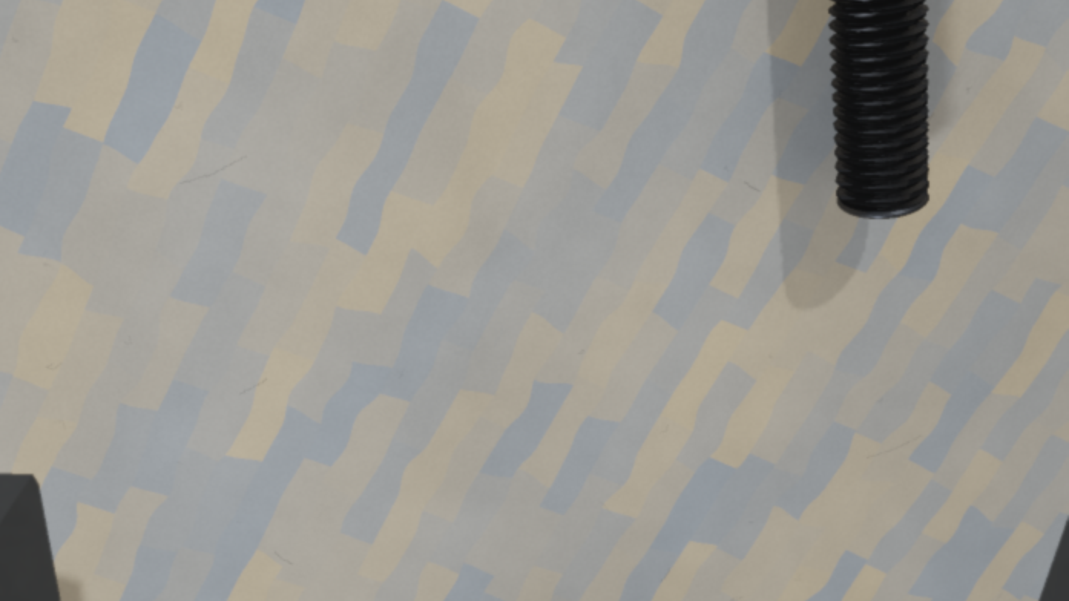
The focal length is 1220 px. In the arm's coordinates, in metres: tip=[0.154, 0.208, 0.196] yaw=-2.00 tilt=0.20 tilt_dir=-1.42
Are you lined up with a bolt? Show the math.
Bolt: at (879, 55)
Spot straight below the gripper: (356, 76)
Error right in the picture ~ 0.105 m
Error up in the picture ~ 0.008 m
Picture right, in the arm's axes = (cos(yaw), sin(yaw)) = (cos(-2.00), sin(-2.00)) = (-0.416, -0.909)
Picture up, in the arm's axes = (-sin(yaw), cos(yaw)) = (0.909, -0.416)
Move = error right * picture right + error up * picture up = 0.105 * (-0.416, -0.909) + 0.008 * (0.909, -0.416) = (-0.036, -0.099) m
Goal = tip + move = (0.154, 0.208) + (-0.036, -0.099) = (0.118, 0.109) m
Distance to move = sqrt((-0.036)**2 + (-0.099)**2) = 0.105 m
Lined up (within 0.02 m)? 0.105 >= 0.02, so no
